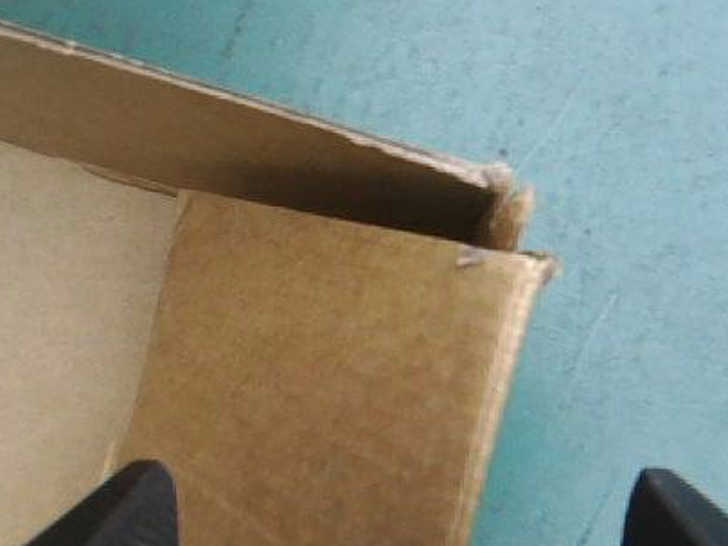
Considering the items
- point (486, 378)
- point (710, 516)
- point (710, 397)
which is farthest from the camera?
point (710, 397)

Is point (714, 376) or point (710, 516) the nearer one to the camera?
point (710, 516)

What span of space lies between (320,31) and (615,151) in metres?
0.09

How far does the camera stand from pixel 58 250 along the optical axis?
242 mm

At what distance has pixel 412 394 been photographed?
136 mm

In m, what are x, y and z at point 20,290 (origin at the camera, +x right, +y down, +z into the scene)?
(-0.092, 0.005, 0.242)

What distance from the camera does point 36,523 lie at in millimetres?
239

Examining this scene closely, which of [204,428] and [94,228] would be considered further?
[94,228]

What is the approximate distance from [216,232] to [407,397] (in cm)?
7.9

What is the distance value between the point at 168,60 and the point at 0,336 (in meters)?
0.09

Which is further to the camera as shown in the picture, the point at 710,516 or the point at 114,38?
the point at 114,38

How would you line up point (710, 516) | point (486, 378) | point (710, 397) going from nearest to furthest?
1. point (710, 516)
2. point (486, 378)
3. point (710, 397)

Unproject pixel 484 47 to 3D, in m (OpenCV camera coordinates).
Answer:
(0.033, -0.061, 0.242)

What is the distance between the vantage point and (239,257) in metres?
0.19

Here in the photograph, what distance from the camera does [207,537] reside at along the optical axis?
0.561ft

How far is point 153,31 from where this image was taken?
9.66 inches

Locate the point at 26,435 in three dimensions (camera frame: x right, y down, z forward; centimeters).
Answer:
(-9.0, 4.4, 24.0)

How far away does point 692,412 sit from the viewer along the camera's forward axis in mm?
236

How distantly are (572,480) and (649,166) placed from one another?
0.09m

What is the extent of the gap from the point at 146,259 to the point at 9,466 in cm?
6.6

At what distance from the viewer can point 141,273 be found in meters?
0.24

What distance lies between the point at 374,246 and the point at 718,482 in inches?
5.53

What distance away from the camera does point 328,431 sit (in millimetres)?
149
